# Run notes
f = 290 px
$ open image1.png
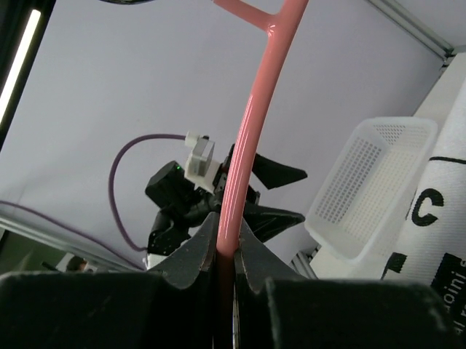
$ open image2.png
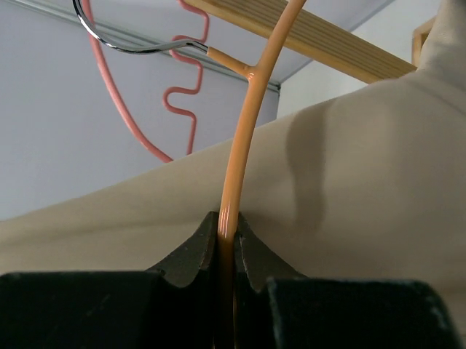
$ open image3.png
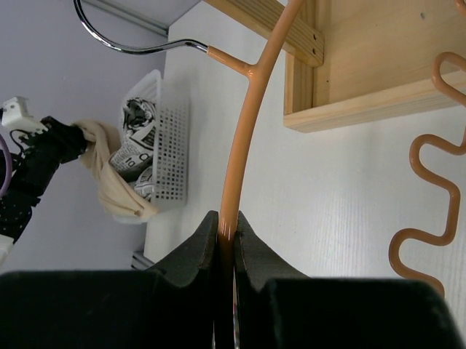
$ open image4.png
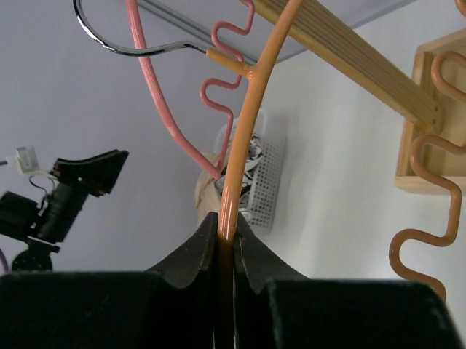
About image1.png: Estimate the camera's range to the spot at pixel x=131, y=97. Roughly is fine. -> 30 in
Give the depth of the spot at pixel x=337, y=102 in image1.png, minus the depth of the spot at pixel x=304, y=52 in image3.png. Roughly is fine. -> 17 in
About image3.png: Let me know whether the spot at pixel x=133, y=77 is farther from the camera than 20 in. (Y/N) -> Y
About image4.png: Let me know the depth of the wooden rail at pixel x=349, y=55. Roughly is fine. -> 13 in
